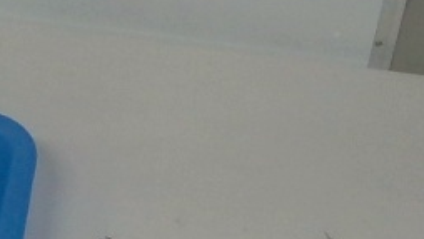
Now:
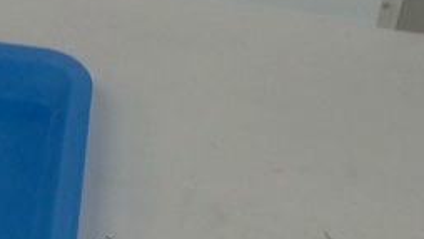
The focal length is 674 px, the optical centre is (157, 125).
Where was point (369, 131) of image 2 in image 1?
[357, 195]
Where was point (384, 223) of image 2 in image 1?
out of view
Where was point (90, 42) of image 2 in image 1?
[45, 93]
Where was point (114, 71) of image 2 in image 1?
[69, 128]
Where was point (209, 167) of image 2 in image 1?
out of view
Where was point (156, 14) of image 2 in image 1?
[121, 56]
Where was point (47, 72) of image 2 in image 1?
out of view
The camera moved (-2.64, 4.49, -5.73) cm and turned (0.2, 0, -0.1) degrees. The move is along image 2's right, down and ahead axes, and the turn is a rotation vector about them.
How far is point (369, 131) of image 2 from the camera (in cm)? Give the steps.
Same point in image 1: (357, 195)
Lens distortion: small
With the camera's turn undone = (357, 195) rotated by (-0.2, 0, 0.1) degrees = (357, 198)
Parallax in y = 198 − 131 = 67 px
Pixels from centre = 198 − 125 = 73 px
Depth = (focal length × move down − pixels from centre × move ahead) / parallax = (674 × 4.49 − 73 × (-5.73)) / 67 = (3026.26 − (-418.29)) / 67 = 3444.55 / 67 = 51.4 cm
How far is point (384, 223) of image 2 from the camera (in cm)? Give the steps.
Same point in image 1: out of view, so can't triangulate
Depth ≈ 43.7 cm
